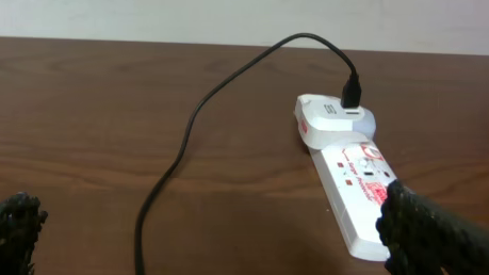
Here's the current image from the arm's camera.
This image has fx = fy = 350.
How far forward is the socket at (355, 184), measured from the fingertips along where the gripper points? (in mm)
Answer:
169
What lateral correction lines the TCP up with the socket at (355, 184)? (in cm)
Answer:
13.4 right
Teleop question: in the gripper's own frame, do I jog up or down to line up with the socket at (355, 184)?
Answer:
down
